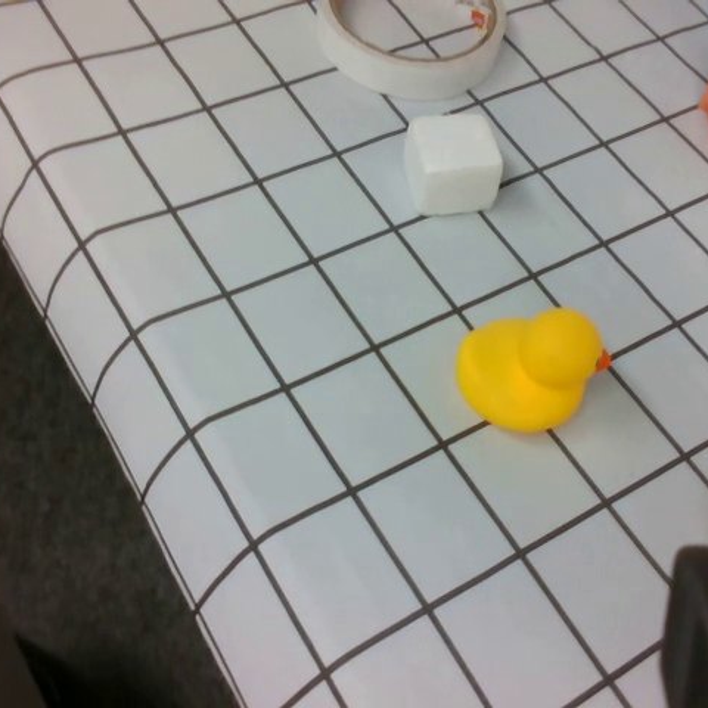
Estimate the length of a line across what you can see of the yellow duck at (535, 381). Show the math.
Real span ≈ 4.4 cm
Endpoints: (522, 319), (546, 430)
Apparent span = √((546 − 522)² + (430 − 319)²) = 114 px
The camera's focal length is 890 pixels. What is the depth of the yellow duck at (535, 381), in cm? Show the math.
Distance from the camera = focal length × real span ÷ apparent span = 890 × 4.4 ÷ 114 = 34.4 cm
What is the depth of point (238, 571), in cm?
30.9
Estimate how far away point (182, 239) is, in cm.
37.4
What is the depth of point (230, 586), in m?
0.309
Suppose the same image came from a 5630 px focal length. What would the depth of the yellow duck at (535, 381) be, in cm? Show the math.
Distance from the camera = focal length × real span ÷ apparent span = 5630 × 4.4 ÷ 114 = 217.3 cm
